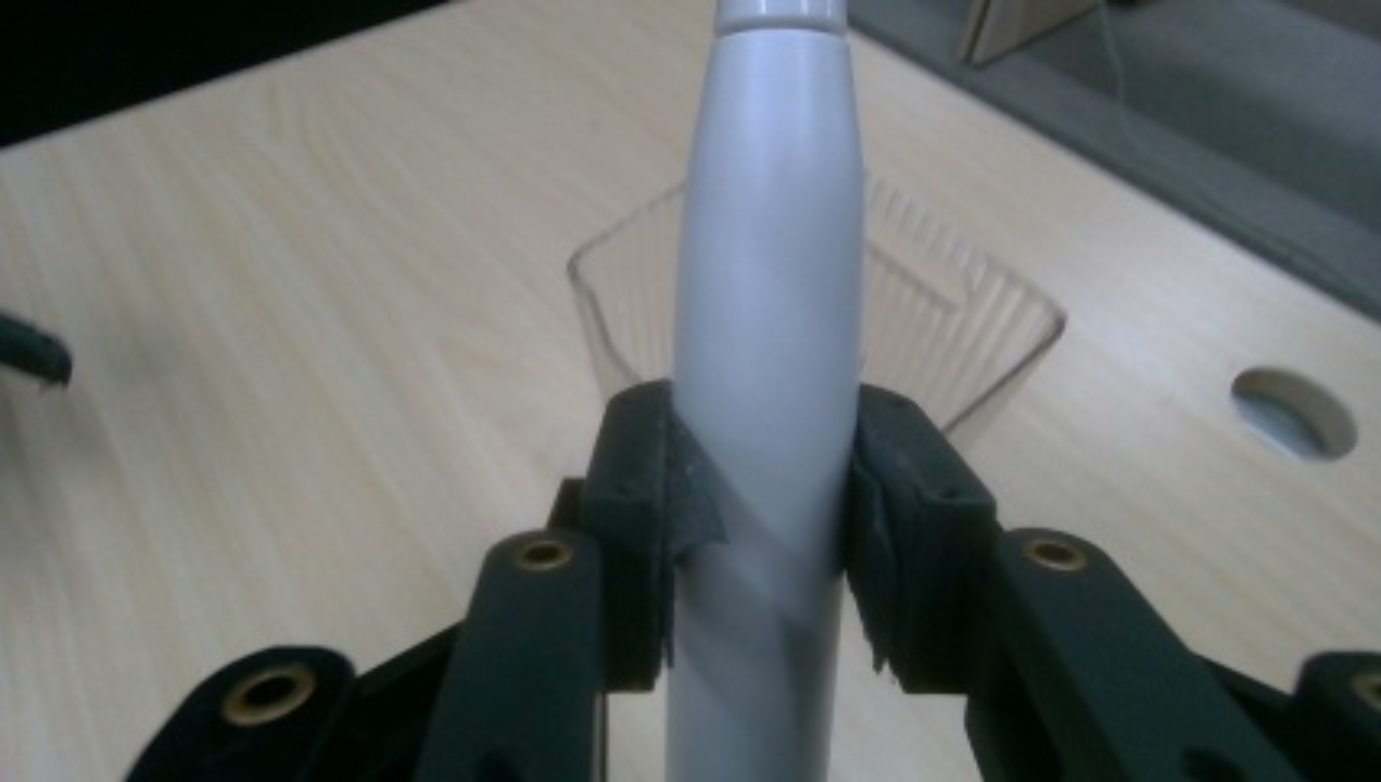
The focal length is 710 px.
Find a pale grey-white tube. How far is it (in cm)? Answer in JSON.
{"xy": [770, 278], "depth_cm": 8.3}
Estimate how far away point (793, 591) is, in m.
0.088
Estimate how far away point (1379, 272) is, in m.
1.459
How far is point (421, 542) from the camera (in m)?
0.267
